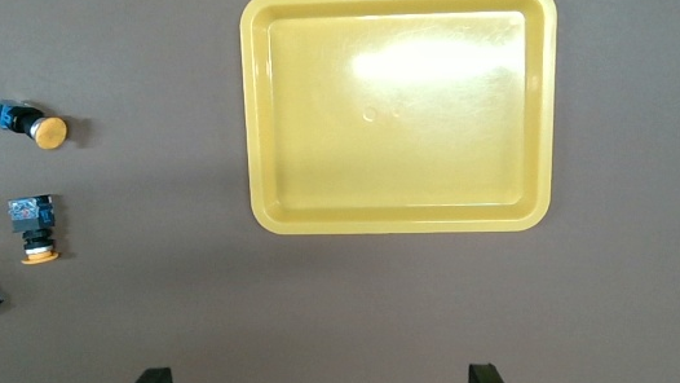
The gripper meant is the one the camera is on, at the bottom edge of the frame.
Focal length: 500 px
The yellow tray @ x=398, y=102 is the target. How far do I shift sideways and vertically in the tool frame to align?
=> Right by 6.4cm / up by 11.3cm.
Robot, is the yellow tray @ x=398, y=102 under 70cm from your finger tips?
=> Yep.
